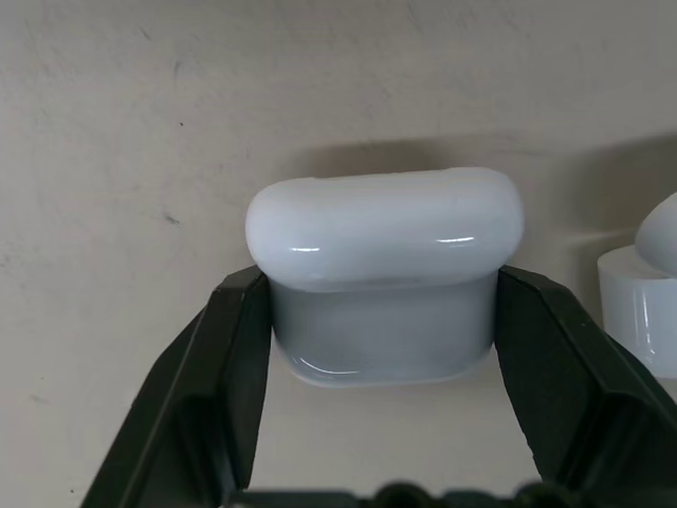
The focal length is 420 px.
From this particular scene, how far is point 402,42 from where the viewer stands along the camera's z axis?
0.090m

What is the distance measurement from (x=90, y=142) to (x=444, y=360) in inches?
3.76

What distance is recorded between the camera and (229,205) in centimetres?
10.1

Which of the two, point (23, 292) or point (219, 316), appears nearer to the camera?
point (219, 316)

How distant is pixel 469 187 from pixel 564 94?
3.9cm

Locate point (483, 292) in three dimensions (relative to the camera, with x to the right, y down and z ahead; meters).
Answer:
(0.030, 0.007, 0.085)

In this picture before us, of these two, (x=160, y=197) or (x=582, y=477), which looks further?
(x=160, y=197)

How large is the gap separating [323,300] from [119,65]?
0.069 metres

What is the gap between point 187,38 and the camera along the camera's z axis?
90mm

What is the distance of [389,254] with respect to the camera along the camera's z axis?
0.246ft

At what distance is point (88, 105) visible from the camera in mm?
95

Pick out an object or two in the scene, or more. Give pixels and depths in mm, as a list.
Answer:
- small glossy white case (385, 277): 78 mm

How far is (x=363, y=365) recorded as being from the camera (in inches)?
3.56

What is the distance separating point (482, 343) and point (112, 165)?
0.312 ft

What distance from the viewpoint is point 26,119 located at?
0.315ft

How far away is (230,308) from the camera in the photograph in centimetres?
7.4

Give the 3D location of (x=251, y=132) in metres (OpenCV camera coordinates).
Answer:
(-0.020, -0.028, 0.096)
